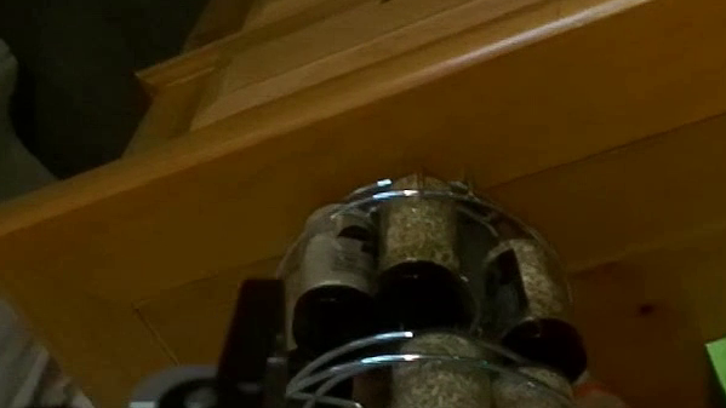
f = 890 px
Not the pixel distance, the real one: how far is the spot at pixel [518, 166] from the spot at pixel [438, 264]? I need it in cm. Around 10.9 centimetres.
Not the pixel distance, the real one: how far is the spot at pixel [81, 275] from the spot at pixel [310, 212]? I need it in cm. Around 16.5 centimetres.
Not the pixel distance, the real one: how far is the spot at pixel [596, 291] from the spot at pixel [721, 331]? I need it in cm. Around 8.8 centimetres.
Is the spot at pixel [518, 166] less than 100 centimetres away from where the picture was taken? True or false? True.
